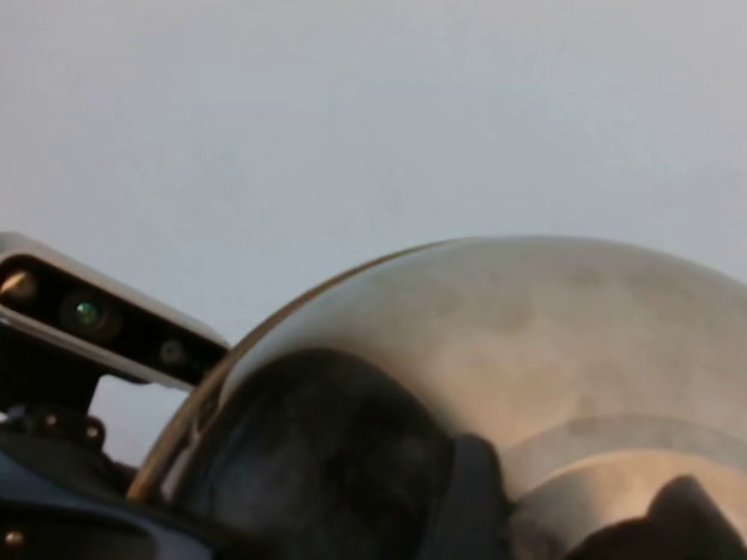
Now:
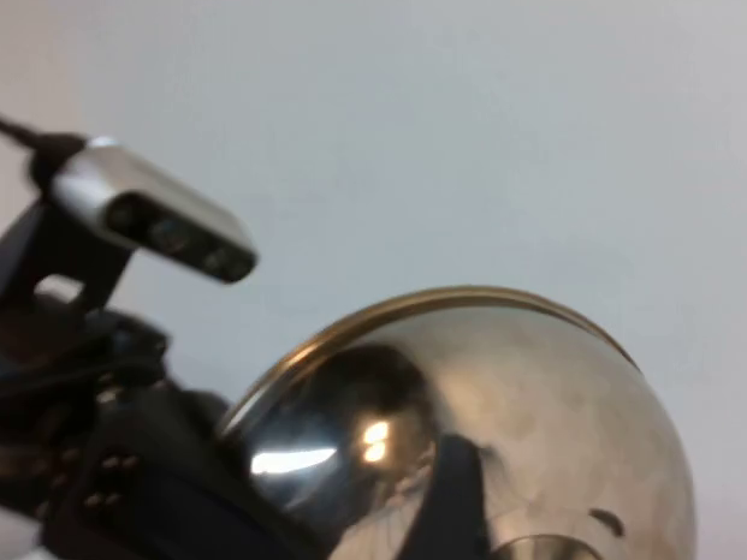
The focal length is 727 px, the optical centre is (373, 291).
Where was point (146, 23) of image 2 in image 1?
out of view
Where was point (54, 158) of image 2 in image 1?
moved
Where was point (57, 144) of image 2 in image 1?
moved
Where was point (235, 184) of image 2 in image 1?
[104, 230]
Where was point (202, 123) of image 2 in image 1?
[49, 180]
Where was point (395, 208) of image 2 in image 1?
[262, 200]
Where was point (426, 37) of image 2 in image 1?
[223, 17]
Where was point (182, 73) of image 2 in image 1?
[11, 137]
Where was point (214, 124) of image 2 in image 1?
[61, 177]
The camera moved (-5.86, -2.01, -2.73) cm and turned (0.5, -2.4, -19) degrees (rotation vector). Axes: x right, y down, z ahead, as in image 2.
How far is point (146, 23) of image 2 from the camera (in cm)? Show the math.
Match in image 1: out of view, so can't triangulate
Depth by eye ≈ 76.7 cm
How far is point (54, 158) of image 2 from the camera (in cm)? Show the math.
Match in image 1: it moved, so can't triangulate
Depth by eye ≈ 24.8 cm
